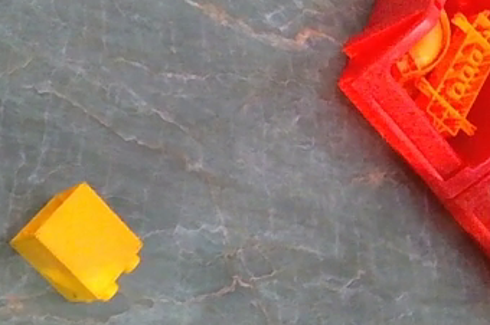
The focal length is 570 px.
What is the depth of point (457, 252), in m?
0.445
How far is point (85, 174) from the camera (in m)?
0.274
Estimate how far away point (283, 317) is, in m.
0.325
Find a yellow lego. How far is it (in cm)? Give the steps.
Location: (75, 242)
Endpoints: (49, 280), (115, 214)
Apparent span = sqrt((115 - 49)**2 + (280 - 214)**2) = 93 px
Real span ~ 4.0 cm
Depth = focal length * real span / apparent span = 570 * 4.0 / 93 = 24.5 cm
